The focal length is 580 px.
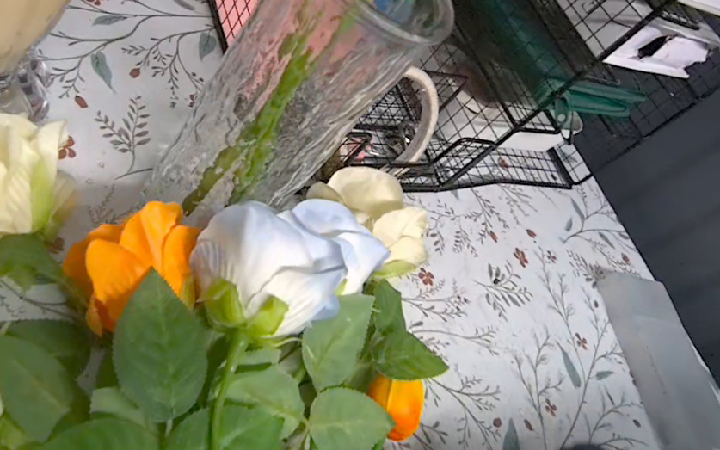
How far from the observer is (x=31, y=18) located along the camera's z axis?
0.781 feet

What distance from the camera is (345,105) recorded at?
256 millimetres

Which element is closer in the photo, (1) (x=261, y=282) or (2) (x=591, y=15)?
(1) (x=261, y=282)

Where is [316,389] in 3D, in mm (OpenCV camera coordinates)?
(-26, 78, 312)

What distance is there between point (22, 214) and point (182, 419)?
0.376 ft

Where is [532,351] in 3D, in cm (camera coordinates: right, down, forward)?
(12.9, 8.8, 49.4)

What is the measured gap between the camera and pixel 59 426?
23.4 centimetres

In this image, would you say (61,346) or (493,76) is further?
(493,76)

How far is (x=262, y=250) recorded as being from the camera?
0.26m

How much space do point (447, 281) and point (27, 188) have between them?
0.32m

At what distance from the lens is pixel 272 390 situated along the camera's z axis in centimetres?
28.6

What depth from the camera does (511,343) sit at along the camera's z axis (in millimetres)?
482

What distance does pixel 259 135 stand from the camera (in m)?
0.27

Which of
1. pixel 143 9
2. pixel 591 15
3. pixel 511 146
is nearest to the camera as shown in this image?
pixel 143 9

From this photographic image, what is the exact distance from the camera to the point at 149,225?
26.4 cm

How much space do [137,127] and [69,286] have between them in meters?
0.13

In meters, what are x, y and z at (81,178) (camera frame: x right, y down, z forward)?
(-0.164, -0.025, 0.319)

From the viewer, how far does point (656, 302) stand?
0.60m

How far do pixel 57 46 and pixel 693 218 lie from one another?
25.74 inches

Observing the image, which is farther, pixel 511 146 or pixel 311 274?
pixel 511 146

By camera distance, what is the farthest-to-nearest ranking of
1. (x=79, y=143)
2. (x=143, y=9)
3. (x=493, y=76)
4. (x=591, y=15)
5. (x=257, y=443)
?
1. (x=493, y=76)
2. (x=591, y=15)
3. (x=143, y=9)
4. (x=79, y=143)
5. (x=257, y=443)

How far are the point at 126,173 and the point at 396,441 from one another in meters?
0.22

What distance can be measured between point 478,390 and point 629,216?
1.295 feet
